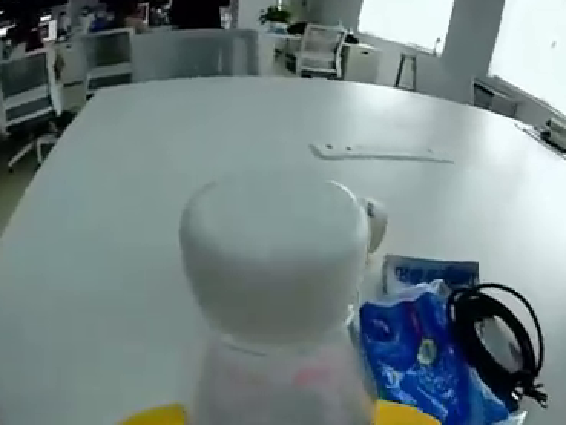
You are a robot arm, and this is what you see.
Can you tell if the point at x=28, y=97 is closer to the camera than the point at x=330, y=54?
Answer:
yes
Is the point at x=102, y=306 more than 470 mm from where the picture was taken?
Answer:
no
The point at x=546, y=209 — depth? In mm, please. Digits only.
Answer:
494
